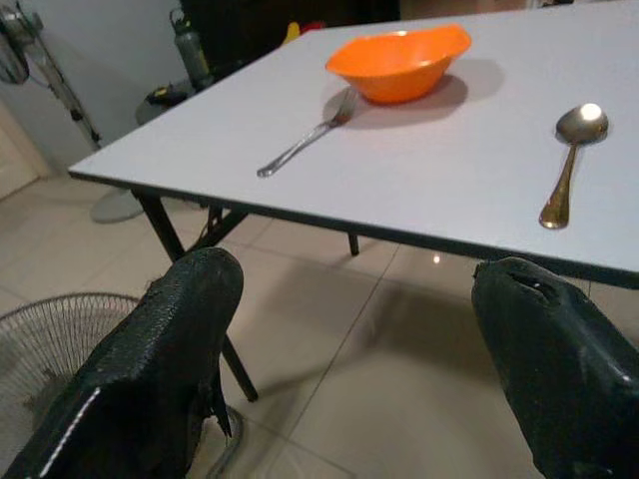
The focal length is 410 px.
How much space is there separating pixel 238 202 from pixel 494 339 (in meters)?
0.338

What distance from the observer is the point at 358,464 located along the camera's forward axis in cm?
80.8

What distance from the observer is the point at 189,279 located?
7.8 cm

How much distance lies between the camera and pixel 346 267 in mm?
1189

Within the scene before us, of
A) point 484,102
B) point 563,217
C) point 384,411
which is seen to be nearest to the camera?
point 563,217

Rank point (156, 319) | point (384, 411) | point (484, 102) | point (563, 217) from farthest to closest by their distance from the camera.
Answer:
1. point (384, 411)
2. point (484, 102)
3. point (563, 217)
4. point (156, 319)

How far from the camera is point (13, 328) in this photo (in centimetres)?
61.9

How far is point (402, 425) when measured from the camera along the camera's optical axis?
836mm

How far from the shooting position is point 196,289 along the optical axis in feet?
0.251

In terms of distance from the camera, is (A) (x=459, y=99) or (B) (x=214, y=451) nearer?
(A) (x=459, y=99)

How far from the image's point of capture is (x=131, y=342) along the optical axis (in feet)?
0.204

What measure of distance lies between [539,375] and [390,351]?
921mm

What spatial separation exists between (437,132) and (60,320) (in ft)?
2.105

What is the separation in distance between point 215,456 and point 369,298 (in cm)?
51.8

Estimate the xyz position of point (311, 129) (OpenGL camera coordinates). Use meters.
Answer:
(-0.016, 0.133, -0.491)

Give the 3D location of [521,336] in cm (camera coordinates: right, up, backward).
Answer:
(3.8, -1.9, -7.9)

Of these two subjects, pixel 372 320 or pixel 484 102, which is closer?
pixel 484 102

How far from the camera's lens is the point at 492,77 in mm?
496

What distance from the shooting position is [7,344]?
0.619 metres

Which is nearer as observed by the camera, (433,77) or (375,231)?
(375,231)

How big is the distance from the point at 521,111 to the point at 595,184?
0.144 metres

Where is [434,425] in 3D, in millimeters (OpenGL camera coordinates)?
(224, -379, -823)

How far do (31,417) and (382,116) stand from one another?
0.685 metres
